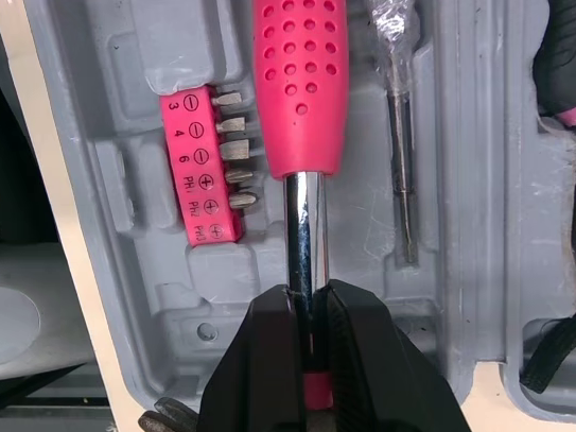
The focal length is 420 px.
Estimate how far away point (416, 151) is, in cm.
11.9
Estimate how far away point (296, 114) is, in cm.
8.9
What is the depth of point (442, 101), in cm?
11.0
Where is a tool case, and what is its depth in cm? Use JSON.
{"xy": [493, 280], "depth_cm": 12.3}
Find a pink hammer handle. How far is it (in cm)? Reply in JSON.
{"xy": [300, 34], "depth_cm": 8.9}
